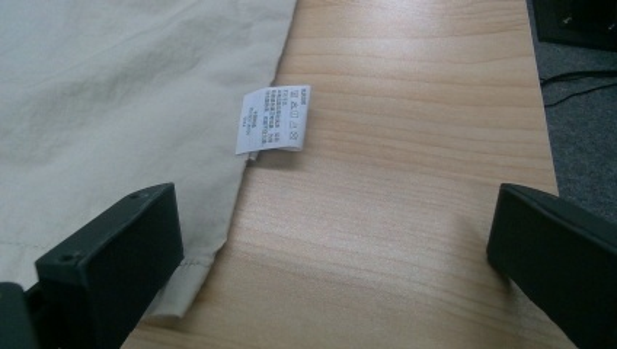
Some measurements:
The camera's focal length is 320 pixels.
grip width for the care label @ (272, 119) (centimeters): 2.5
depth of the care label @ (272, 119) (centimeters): 12.0
